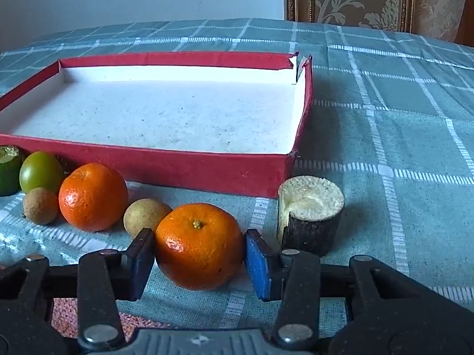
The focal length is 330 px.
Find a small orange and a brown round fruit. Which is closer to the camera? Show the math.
Small orange: at (198, 238), depth ≈ 12.1 cm
Brown round fruit: at (41, 204), depth ≈ 19.2 cm
Compare the depths: 12.1 < 19.2
Answer: small orange
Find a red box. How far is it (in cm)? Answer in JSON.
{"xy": [198, 120], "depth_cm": 29.5}
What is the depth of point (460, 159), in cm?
21.4
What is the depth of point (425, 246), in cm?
15.6
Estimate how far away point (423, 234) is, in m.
0.163
